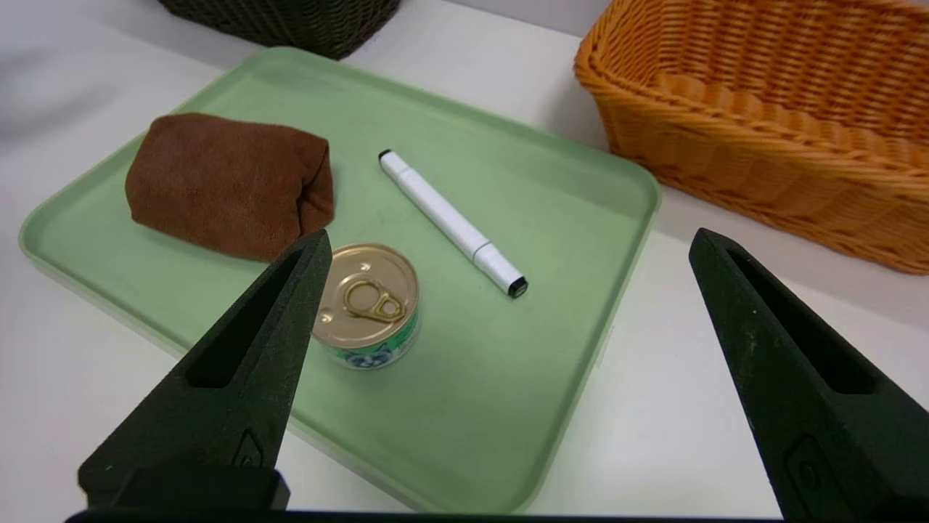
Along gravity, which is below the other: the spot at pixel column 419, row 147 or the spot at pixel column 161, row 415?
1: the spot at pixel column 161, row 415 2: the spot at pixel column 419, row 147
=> 2
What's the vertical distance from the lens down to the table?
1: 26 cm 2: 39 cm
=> 1
